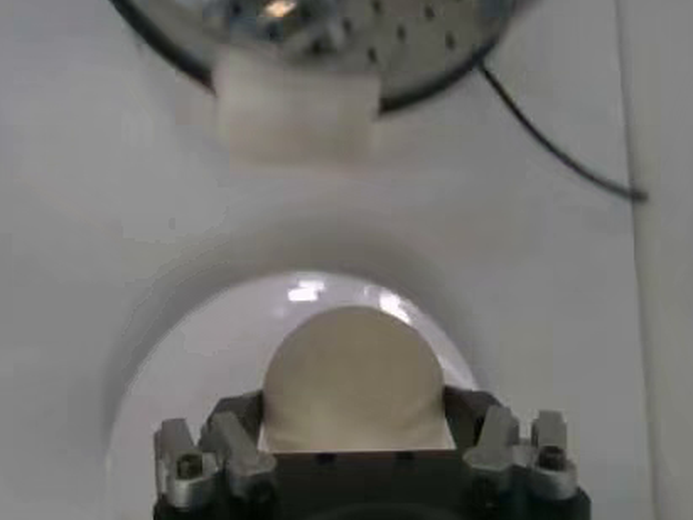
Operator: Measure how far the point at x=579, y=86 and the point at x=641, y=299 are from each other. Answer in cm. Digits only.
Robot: 22
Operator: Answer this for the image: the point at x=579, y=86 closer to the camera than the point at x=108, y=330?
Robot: No
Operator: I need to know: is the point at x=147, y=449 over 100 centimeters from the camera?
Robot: No
